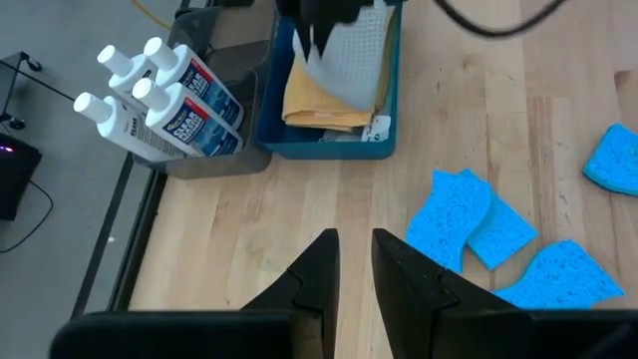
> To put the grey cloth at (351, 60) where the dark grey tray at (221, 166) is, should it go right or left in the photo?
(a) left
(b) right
a
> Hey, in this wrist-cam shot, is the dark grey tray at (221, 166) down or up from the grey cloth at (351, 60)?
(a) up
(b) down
b
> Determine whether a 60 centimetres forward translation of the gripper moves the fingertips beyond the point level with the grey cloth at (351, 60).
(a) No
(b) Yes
b
